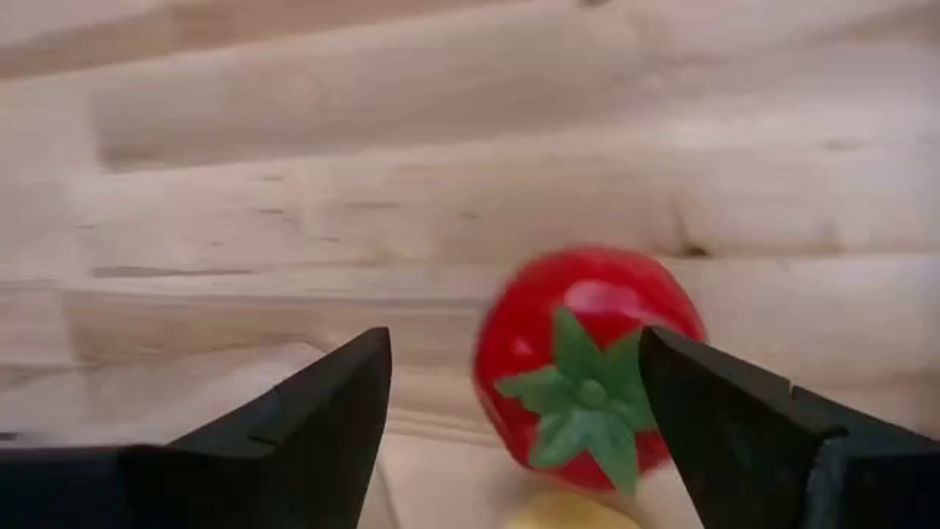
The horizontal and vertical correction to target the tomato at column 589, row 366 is two centimetres to the right and one centimetre down.
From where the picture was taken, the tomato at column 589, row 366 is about thirteen centimetres away.
